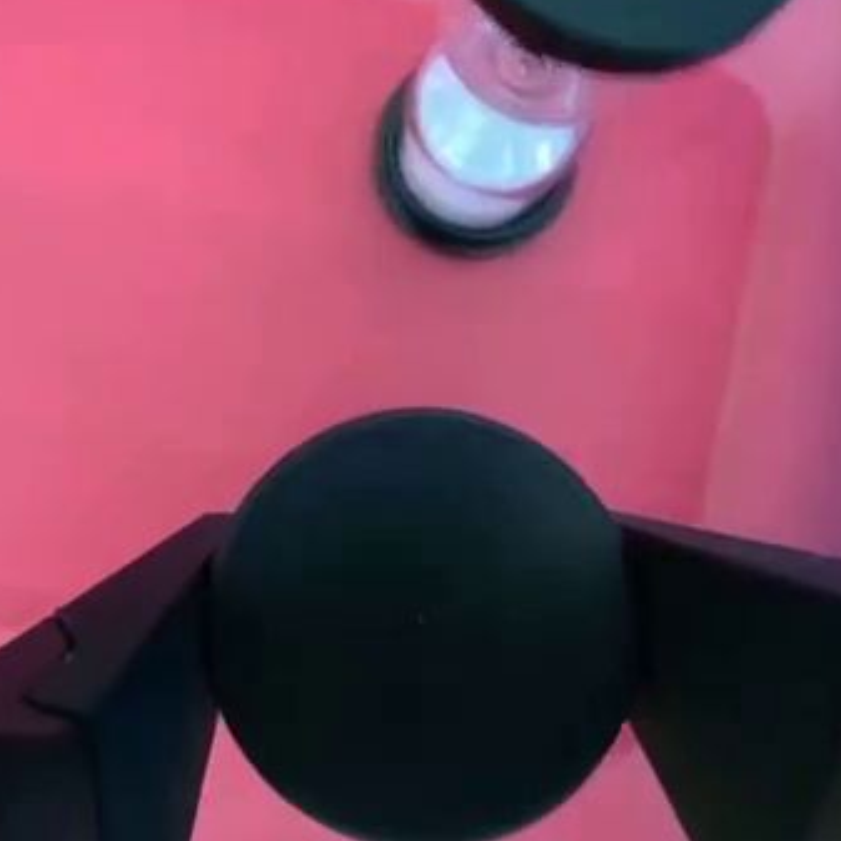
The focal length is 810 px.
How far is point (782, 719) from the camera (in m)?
0.07
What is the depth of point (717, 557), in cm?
7.8
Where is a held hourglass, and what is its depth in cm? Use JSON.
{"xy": [415, 627], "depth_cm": 8.3}
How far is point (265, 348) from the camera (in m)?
0.19
